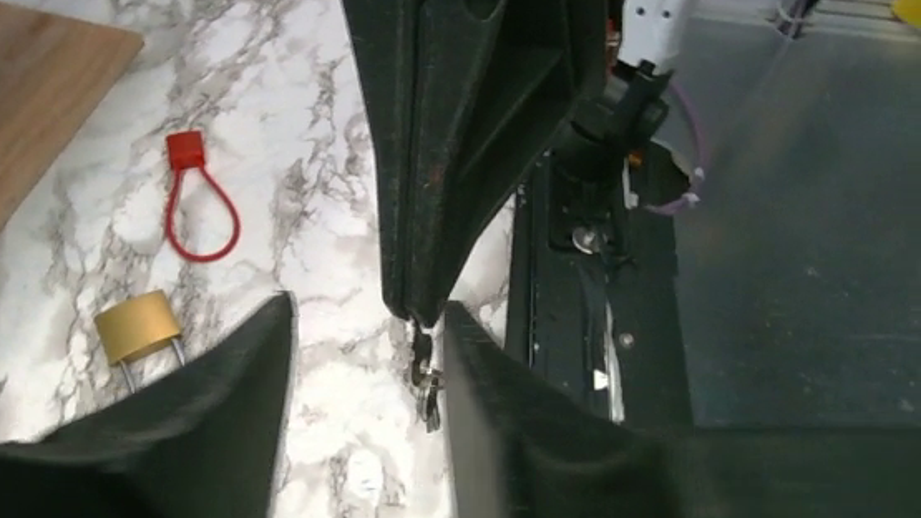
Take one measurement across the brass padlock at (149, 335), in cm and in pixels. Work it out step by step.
True size ≈ 5.6 cm
Edge pixels: (106, 357), (176, 322)
Size in the image = √((176 − 106)² + (357 − 322)²) = 78 px
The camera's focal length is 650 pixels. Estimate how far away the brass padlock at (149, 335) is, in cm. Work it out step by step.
Depth = focal length × true size ÷ size in the image = 650 × 5.6 ÷ 78 = 46.7 cm
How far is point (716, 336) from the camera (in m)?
0.534
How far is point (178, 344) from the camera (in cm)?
50.9
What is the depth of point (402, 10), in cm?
14.3
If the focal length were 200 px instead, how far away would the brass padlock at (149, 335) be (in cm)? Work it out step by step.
Depth = focal length × true size ÷ size in the image = 200 × 5.6 ÷ 78 = 14.4 cm
